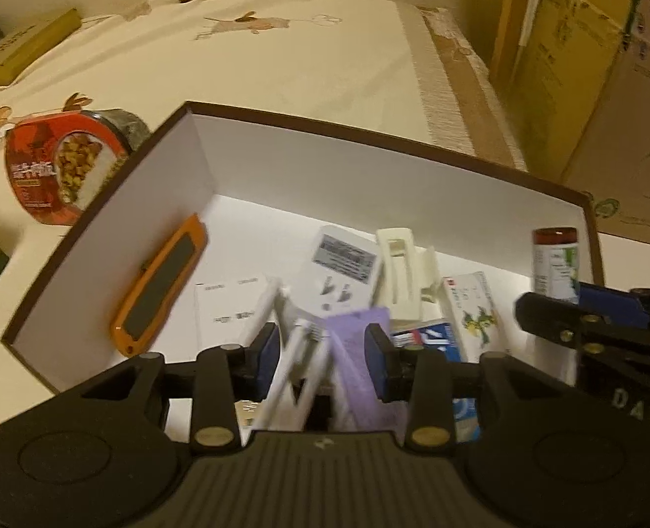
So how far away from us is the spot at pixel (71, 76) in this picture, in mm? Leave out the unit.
566
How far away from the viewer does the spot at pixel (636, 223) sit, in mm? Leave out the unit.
385
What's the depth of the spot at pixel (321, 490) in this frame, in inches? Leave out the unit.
2.0
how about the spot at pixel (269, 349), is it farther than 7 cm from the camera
Yes
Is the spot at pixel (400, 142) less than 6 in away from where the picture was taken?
No
